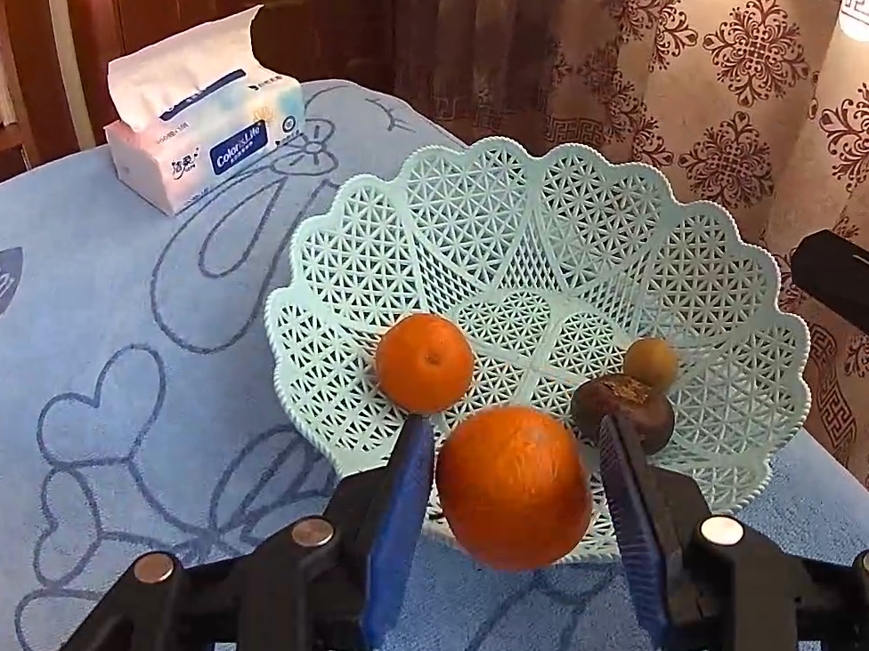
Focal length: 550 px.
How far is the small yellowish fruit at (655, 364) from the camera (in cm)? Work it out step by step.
Real size ≈ 2.4 cm
Edge pixels: (628, 349), (676, 375)
Size in pixels = √((676 − 628)² + (375 − 349)²) = 55 px
Distance = focal length × real size / size in pixels = 550 × 2.4 / 55 = 24.0 cm
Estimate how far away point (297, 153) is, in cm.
36.3
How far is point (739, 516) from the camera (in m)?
0.202
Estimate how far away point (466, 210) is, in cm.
28.7
